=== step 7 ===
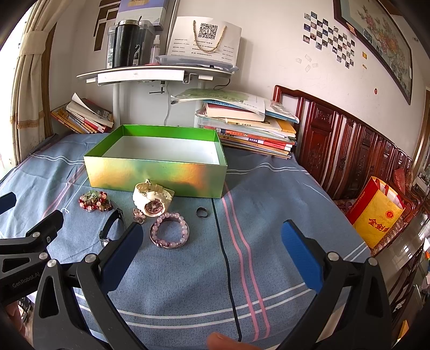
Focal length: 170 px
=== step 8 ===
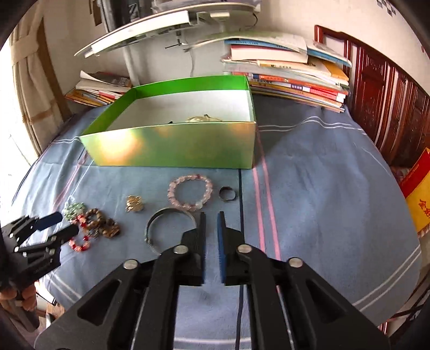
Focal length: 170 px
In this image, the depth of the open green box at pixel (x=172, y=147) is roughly 7.9 in.
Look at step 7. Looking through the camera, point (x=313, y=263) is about 2.4 in away.
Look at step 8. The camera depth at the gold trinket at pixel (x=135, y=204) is 7.2 in.
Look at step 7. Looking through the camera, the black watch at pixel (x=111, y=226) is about 8.4 in away.
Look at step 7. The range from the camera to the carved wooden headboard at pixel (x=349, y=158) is 32.1 in.
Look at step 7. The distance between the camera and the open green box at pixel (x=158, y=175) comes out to 10.7 in.
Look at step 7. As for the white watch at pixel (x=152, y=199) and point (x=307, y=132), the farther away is point (x=307, y=132).
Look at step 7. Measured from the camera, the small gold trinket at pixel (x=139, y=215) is 9.1 in away.
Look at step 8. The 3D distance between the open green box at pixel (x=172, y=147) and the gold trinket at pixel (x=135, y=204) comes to 3.3 in.
